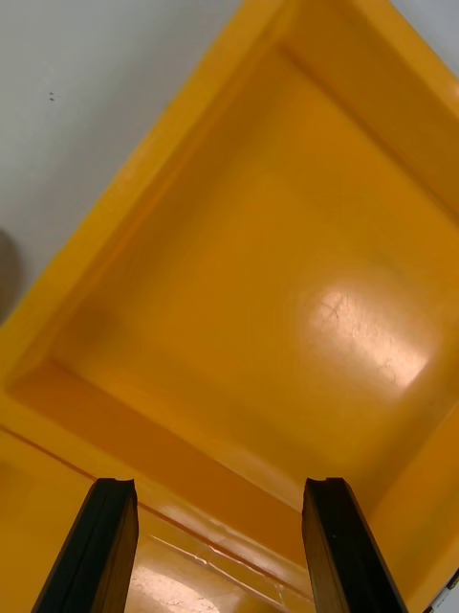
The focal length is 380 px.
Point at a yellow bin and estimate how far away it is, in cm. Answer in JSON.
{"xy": [289, 261], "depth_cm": 28.2}
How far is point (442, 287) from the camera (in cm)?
31.0
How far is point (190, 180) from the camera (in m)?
0.26
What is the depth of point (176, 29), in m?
0.25
